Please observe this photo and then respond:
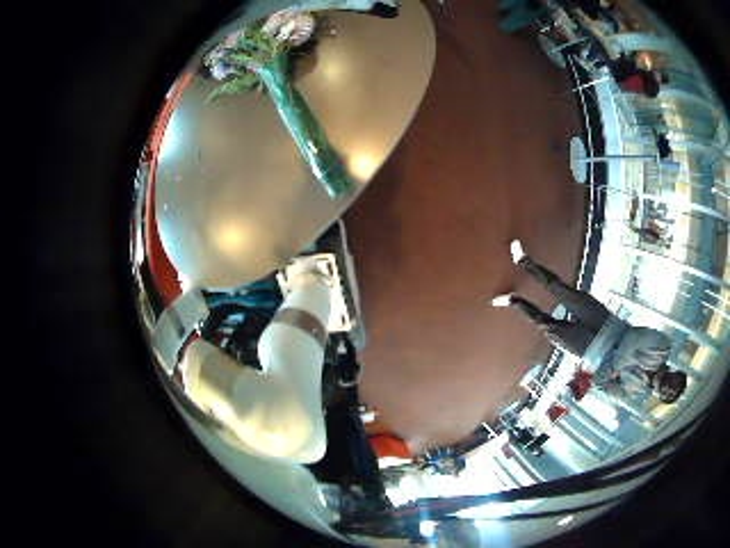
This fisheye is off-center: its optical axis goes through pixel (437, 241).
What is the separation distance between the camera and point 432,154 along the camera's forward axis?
105.4 cm

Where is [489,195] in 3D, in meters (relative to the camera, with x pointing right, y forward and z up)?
(0.399, 1.282, 0.361)

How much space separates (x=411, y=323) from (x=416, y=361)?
18.55 inches

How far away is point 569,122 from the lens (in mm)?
1543

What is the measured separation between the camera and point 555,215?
1.67 metres

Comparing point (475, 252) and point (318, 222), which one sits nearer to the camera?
point (318, 222)

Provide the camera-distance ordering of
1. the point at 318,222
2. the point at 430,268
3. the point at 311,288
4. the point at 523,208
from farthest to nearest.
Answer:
the point at 523,208
the point at 430,268
the point at 311,288
the point at 318,222

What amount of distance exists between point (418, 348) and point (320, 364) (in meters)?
1.38

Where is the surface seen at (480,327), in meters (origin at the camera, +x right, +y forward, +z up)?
(0.412, 1.549, -0.847)

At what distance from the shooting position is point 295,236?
0.725 ft

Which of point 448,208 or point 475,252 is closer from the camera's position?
point 448,208

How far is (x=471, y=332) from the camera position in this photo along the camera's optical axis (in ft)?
4.97

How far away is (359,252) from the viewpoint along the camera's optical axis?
1004mm

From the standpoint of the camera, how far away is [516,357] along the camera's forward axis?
2.02 meters

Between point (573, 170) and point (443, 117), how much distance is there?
1770mm

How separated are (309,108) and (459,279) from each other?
4.317 feet

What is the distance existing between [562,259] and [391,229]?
210.6 centimetres

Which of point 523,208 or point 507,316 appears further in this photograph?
point 507,316

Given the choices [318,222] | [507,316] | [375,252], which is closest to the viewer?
[318,222]

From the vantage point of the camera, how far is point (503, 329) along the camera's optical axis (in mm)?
1706

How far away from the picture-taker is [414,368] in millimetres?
1361

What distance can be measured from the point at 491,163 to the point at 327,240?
1.27m

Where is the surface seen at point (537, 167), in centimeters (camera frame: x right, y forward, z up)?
(95.8, 143.4, 71.2)
